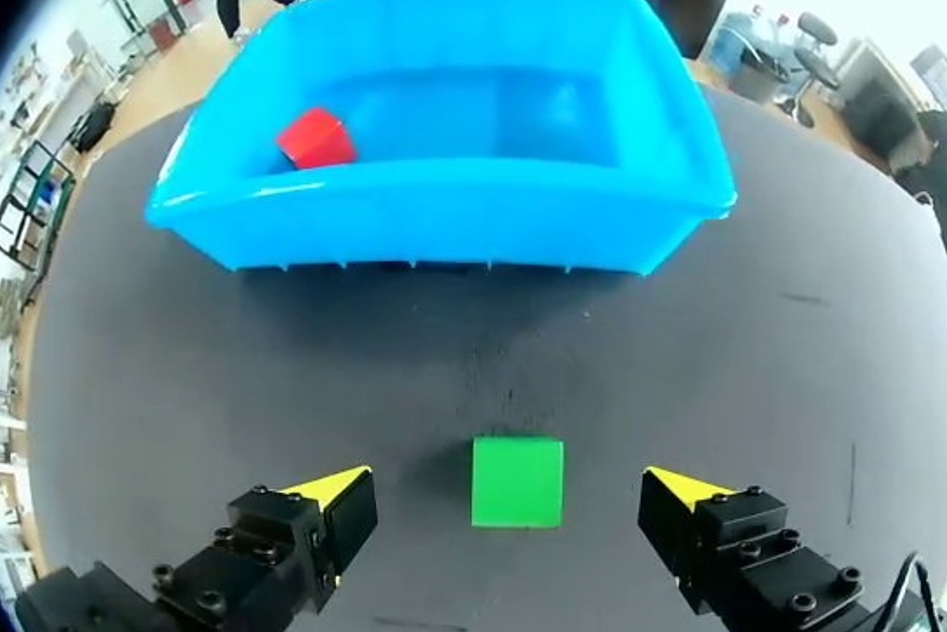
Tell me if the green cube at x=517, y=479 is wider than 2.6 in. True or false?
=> false
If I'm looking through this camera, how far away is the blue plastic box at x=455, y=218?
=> Somewhere near 4.7 in.
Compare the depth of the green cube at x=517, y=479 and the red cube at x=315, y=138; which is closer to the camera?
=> Closer: the green cube
